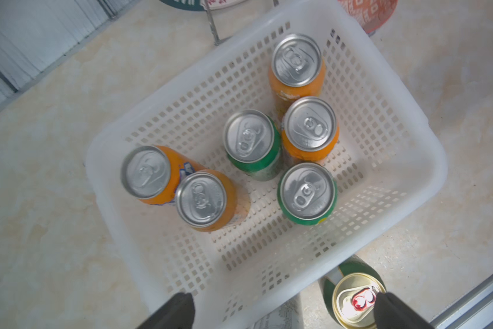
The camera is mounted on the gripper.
From the wrist cam's viewpoint, getting the tool on the orange can located at <297, 69> means going up.
Straight-line range from the fingertips to the white basket located at <244, 267>: 22.4 cm.
Measured along the approach axis, the fingertips are short of the orange can located at <297, 69> by 17.2 cm.
